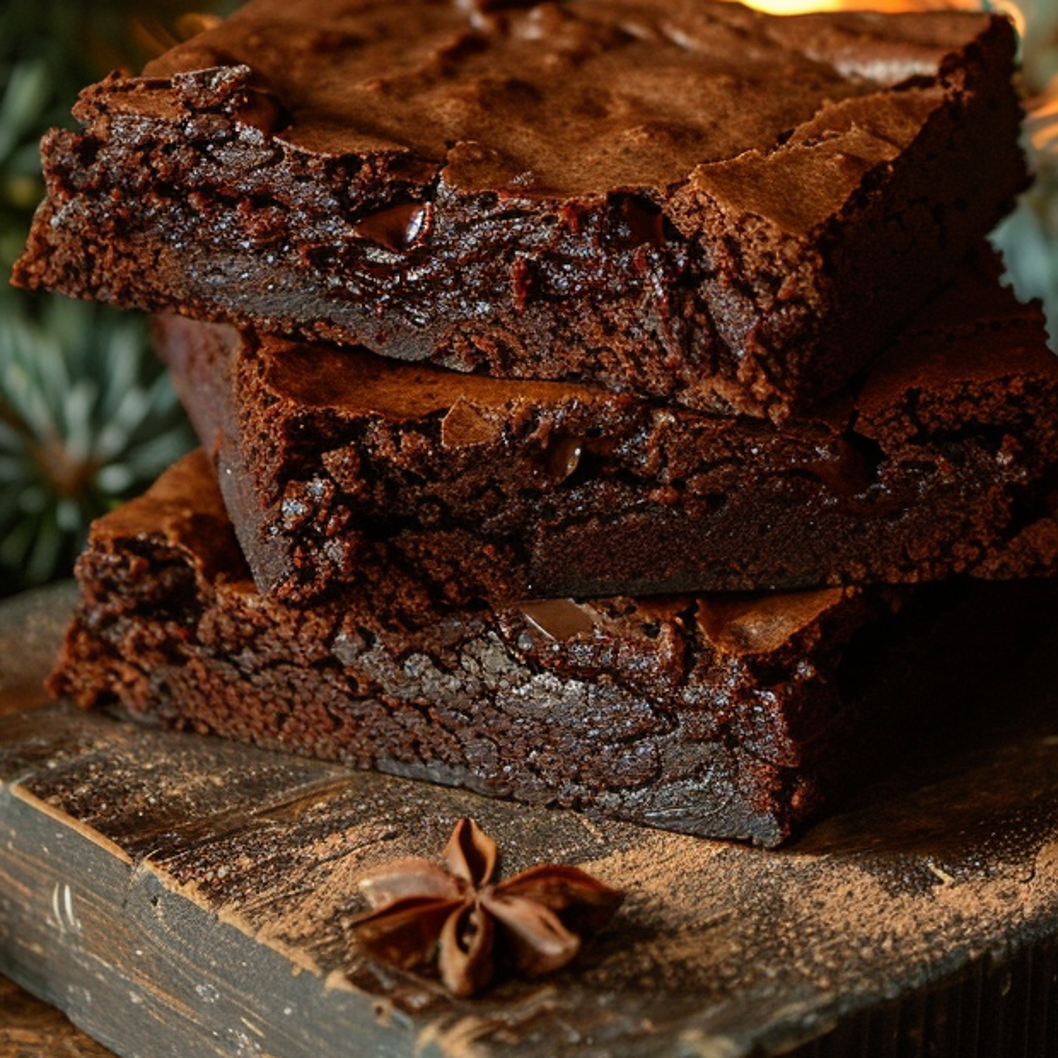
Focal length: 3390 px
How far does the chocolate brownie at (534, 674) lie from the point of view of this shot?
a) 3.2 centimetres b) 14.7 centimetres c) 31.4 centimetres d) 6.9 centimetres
c) 31.4 centimetres
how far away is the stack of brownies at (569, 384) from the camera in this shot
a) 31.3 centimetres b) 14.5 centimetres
a) 31.3 centimetres
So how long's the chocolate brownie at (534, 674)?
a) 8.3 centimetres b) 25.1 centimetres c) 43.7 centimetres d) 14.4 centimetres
a) 8.3 centimetres
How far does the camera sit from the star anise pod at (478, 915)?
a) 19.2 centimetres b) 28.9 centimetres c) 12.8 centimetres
b) 28.9 centimetres
